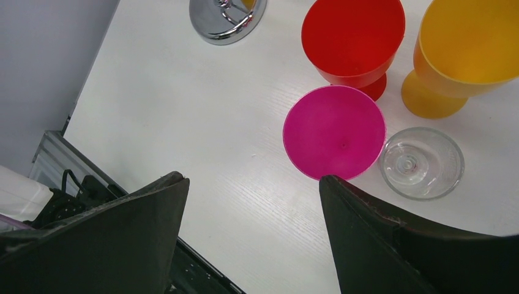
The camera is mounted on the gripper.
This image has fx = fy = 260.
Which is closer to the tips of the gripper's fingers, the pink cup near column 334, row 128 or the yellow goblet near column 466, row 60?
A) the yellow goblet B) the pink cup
B)
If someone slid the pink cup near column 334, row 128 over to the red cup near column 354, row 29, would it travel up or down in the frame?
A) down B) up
B)
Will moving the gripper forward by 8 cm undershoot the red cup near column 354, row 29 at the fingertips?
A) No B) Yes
B)
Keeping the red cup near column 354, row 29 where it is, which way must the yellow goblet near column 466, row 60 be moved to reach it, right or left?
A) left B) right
A)
